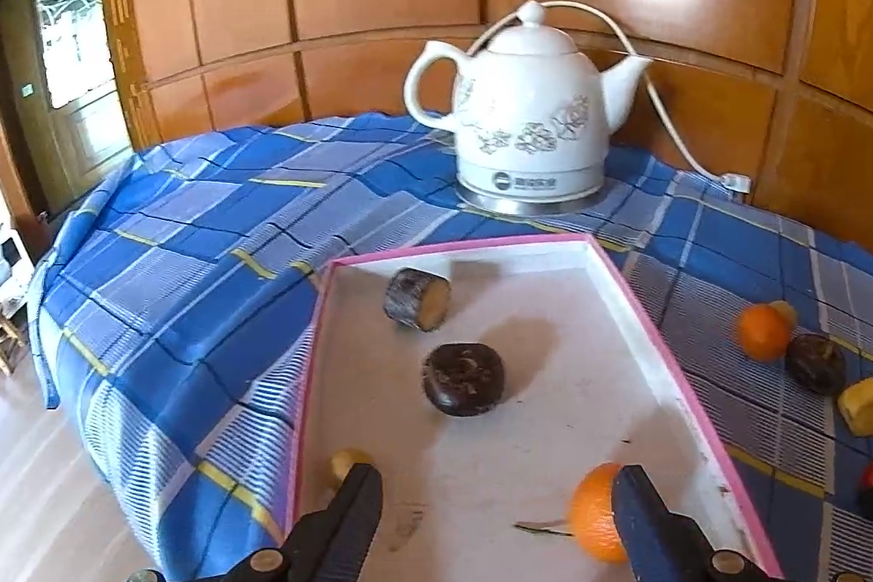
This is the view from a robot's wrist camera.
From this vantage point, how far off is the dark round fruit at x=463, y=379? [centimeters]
Its depth is about 22.0 cm.

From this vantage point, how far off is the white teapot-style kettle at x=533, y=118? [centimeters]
Its depth is about 33.7 cm.

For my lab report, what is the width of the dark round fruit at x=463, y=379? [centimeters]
I'd put it at 4.1 cm.

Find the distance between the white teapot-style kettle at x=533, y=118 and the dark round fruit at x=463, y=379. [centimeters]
approx 24.3 cm

